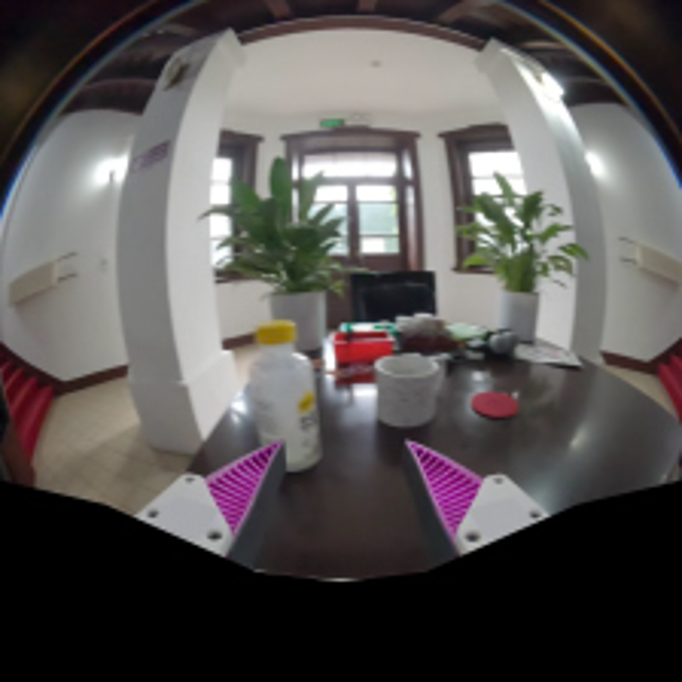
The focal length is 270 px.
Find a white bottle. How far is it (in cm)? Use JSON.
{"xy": [287, 400], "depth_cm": 25.4}
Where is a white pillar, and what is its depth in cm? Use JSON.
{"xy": [184, 245], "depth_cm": 114.4}
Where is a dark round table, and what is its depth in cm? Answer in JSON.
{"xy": [366, 488], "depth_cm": 24.9}
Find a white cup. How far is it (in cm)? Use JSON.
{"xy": [406, 388], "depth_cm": 34.3}
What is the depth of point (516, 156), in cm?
224.9
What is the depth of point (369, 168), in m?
3.364
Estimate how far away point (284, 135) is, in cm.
288.9
